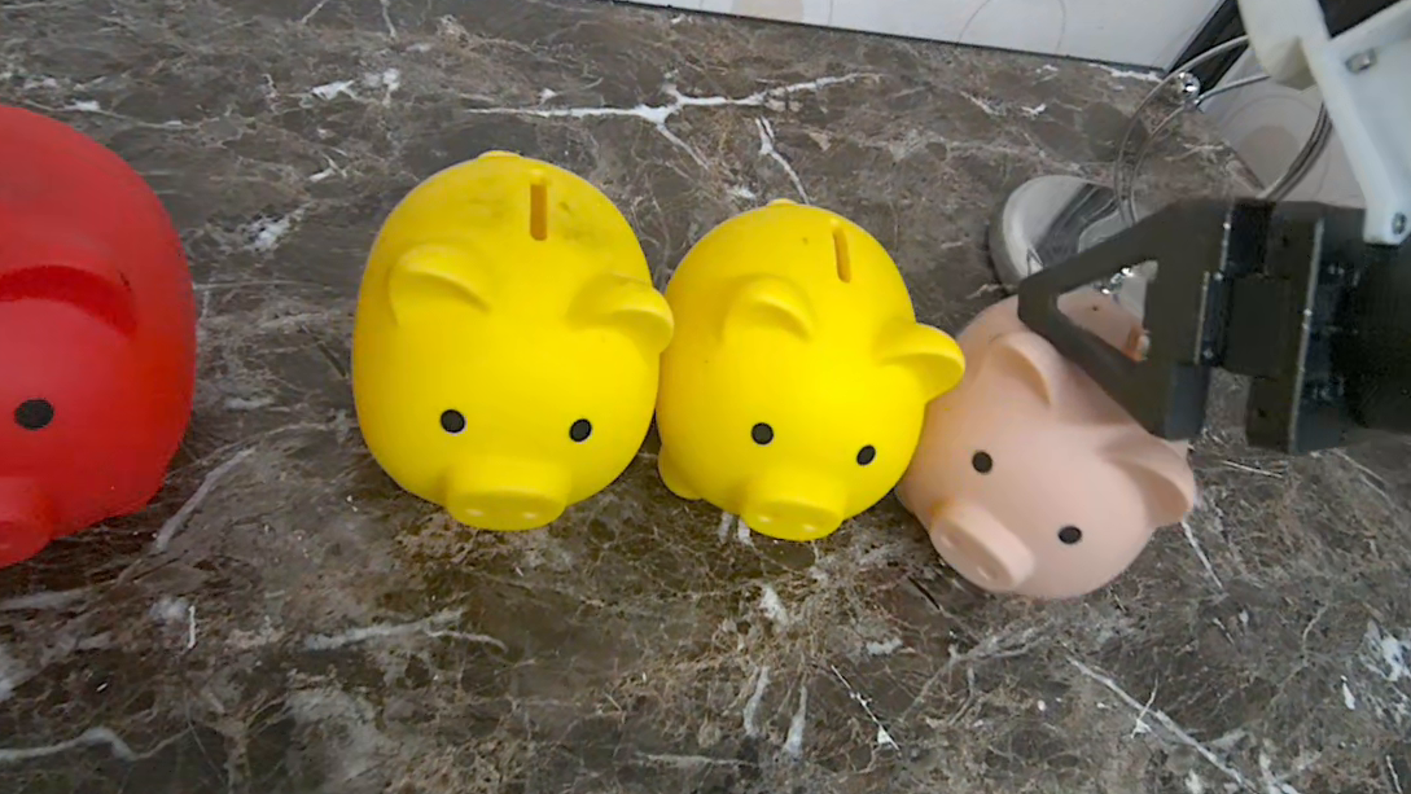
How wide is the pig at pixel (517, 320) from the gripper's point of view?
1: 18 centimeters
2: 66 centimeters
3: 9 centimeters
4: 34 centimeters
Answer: 3: 9 centimeters
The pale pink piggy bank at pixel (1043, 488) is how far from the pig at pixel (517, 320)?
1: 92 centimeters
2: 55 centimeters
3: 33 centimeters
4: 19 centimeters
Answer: 4: 19 centimeters
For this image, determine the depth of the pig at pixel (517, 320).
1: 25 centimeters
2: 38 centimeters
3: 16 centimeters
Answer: 1: 25 centimeters
